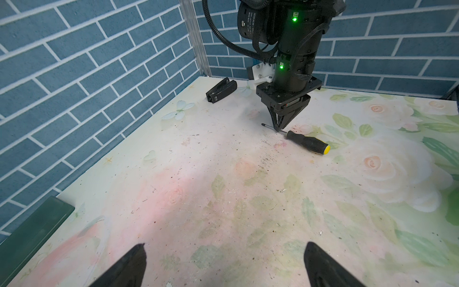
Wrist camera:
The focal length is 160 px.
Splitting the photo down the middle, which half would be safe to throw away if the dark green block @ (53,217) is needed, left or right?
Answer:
right
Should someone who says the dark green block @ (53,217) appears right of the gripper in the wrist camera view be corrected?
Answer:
yes
